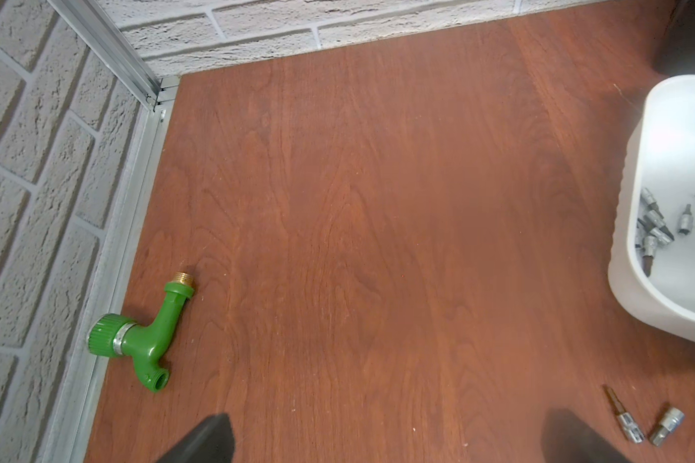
> How far would the fingers have to move in a straight line to touch the green plastic tap fitting at 149,334? Reply in plain English.
I estimate 33.3 cm.
